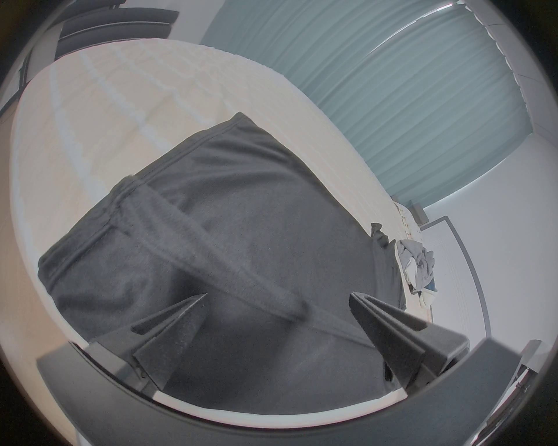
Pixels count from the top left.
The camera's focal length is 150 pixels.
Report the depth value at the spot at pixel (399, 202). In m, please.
Approx. 1.523 metres.
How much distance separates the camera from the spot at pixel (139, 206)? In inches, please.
Approx. 3.5 inches.
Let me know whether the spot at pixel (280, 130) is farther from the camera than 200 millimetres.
Yes.
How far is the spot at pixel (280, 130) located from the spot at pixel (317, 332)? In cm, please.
Approx. 34.8 centimetres.
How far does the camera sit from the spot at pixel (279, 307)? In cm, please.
Approx. 12.2 centimetres.
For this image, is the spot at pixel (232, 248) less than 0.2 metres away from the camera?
Yes.
